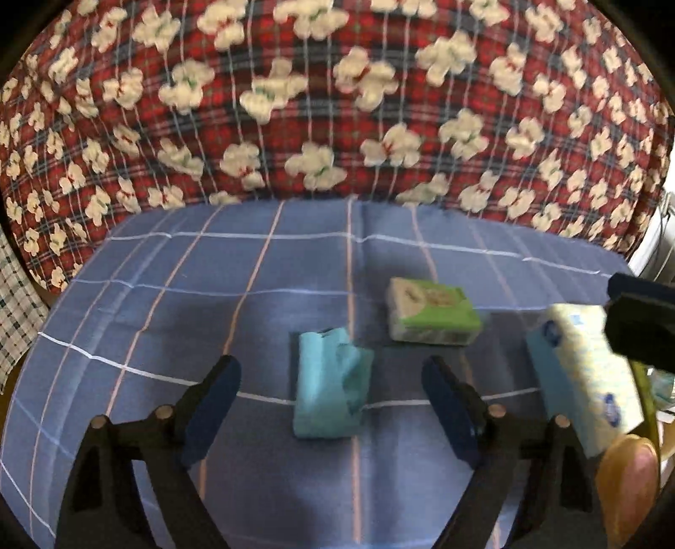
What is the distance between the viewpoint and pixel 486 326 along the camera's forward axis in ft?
0.652

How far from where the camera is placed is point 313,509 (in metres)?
0.101

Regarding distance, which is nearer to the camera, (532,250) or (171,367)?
(171,367)

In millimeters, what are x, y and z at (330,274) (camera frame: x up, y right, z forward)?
(13, 1, 231)

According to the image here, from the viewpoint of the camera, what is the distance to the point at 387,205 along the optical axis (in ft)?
1.091

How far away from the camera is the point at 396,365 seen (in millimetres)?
170

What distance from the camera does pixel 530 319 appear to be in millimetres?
205

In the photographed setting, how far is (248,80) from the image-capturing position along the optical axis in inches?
8.05

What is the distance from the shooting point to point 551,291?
23.7 centimetres

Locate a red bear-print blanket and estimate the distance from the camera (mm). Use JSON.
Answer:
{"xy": [338, 106], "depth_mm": 236}

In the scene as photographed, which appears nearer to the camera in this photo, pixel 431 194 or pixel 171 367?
pixel 171 367

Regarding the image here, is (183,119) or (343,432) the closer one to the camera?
(343,432)

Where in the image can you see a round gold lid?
(629,477)

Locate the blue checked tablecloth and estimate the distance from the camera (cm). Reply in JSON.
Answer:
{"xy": [169, 304], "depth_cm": 20.0}

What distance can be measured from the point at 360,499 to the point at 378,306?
145mm

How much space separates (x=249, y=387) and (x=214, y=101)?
0.299 m

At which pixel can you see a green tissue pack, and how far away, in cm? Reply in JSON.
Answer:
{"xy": [435, 313], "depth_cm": 17.0}

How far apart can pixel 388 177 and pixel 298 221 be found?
0.132 metres

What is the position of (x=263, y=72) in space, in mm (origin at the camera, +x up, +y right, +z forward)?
(234, -73, 198)

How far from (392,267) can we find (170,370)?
0.703 ft

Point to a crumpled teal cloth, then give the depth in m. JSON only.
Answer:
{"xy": [329, 380], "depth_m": 0.143}

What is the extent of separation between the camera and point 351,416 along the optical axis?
0.422 feet
